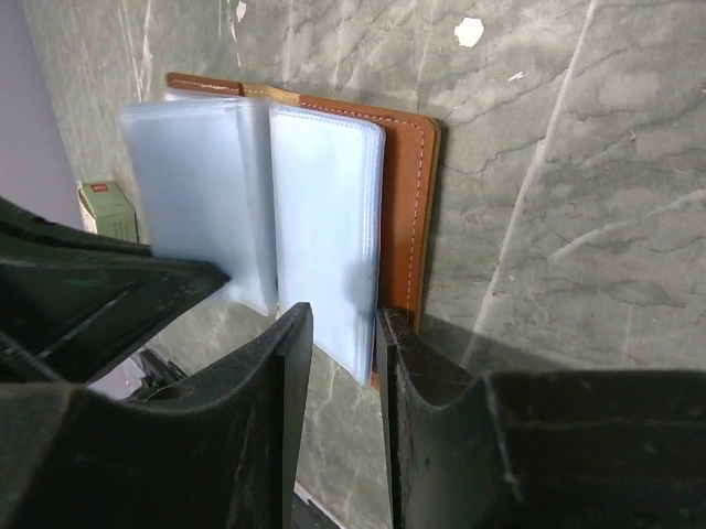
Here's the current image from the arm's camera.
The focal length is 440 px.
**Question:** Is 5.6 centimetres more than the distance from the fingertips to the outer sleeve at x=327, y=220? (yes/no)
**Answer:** yes

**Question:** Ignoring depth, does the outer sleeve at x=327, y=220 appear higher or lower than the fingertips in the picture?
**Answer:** higher

